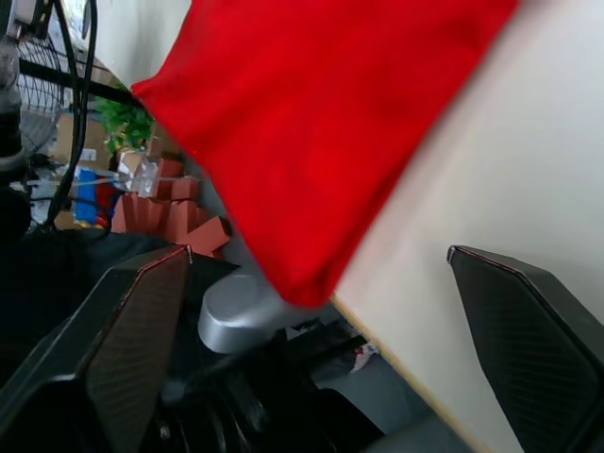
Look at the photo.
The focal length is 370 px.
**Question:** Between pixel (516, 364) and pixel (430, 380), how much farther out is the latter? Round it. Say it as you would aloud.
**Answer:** three centimetres

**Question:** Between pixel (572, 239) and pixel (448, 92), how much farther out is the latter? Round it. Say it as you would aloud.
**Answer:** two centimetres

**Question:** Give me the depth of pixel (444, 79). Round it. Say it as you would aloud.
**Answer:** eleven centimetres

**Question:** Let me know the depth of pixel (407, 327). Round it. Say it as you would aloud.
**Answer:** eleven centimetres

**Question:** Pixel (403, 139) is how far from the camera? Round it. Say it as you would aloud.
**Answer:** twelve centimetres

